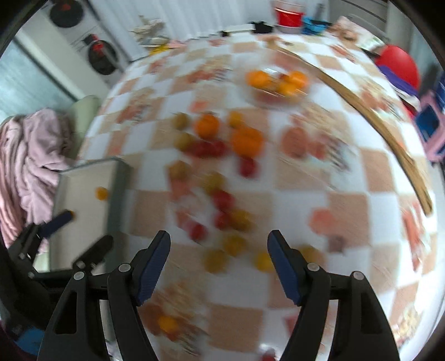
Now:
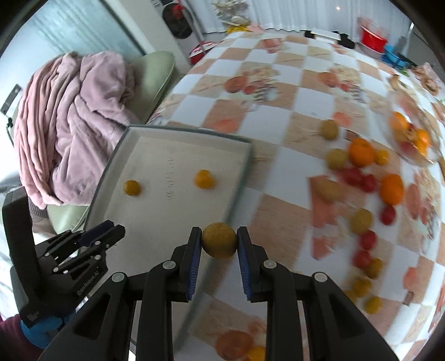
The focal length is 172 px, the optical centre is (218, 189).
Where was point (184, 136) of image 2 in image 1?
[89, 168]
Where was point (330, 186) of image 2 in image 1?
[173, 165]
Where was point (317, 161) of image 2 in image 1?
[172, 150]
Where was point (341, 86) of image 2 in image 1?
[207, 76]
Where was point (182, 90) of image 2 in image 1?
[93, 133]
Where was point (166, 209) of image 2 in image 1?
[88, 223]
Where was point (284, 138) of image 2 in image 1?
[150, 144]
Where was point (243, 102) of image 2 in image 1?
[126, 127]
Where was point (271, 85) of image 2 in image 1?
[146, 104]
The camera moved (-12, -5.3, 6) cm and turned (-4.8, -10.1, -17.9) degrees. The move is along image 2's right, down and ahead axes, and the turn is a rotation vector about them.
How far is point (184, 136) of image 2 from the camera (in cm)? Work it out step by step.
In image 1: (89, 168)
Lens distortion: too large to triangulate
Depth ~ 22.1 cm
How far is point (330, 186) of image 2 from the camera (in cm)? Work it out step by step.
In image 1: (173, 165)
Lens distortion: too large to triangulate
Depth ~ 14.9 cm
